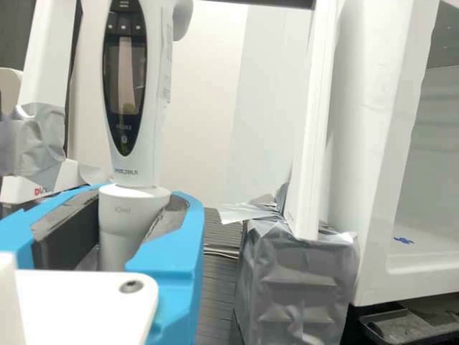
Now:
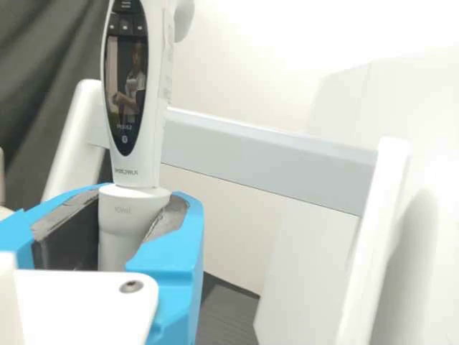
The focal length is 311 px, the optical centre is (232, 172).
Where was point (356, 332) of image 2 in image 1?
[323, 73]
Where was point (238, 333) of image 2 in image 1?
[208, 222]
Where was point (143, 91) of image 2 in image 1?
moved
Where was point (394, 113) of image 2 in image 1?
out of view
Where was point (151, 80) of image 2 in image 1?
moved
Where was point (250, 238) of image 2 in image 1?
[198, 176]
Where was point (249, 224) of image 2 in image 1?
[196, 163]
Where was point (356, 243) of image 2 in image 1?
[314, 18]
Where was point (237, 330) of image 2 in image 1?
[206, 221]
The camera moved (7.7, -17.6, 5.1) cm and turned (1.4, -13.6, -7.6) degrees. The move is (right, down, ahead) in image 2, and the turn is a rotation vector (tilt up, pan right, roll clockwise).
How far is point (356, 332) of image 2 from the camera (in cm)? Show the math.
Match in image 1: (323, 73)
Lens distortion: small
With the camera's turn undone = (323, 73) rotated by (-1.4, 13.6, 7.6) degrees = (423, 90)
Shift in y = 90 − 332 = -242 px
Pixels from centre = 90 − 172 = -82 px
Depth = (focal length × move down − pixels from centre × move ahead) ÷ shift = (311 × (-17.6) − (-82) × 5.1) ÷ (-242) = (-5473.6 − (-418.2)) ÷ (-242) = -5055.4 ÷ (-242) = 20.9 cm
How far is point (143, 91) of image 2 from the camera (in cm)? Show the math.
Match in image 1: it moved, so can't triangulate
Depth ≈ 10.7 cm
